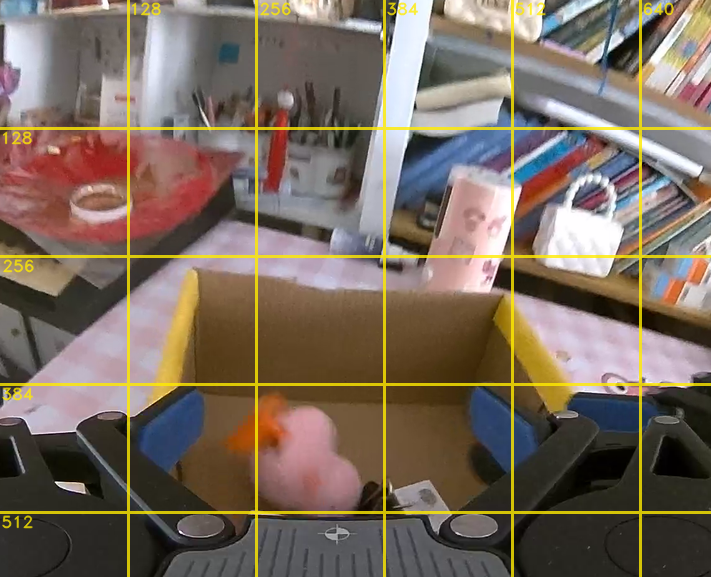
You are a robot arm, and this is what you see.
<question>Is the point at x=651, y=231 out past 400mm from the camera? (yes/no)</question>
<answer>yes</answer>
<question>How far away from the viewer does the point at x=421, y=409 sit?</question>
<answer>398mm</answer>
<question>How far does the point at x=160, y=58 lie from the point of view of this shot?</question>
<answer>671mm</answer>
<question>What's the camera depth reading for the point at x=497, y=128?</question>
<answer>625mm</answer>
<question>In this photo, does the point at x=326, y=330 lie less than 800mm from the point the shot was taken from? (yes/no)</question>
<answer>yes</answer>
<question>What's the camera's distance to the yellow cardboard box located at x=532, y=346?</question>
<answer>309mm</answer>
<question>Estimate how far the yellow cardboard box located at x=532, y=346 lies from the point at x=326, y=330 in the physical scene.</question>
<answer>149mm</answer>
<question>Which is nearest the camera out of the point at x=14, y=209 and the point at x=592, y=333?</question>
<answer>the point at x=14, y=209</answer>
